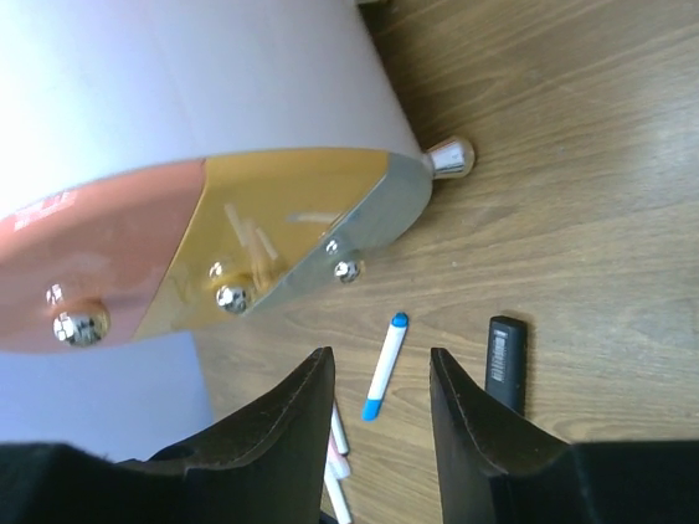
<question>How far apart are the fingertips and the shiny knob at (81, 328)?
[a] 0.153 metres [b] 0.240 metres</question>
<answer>a</answer>
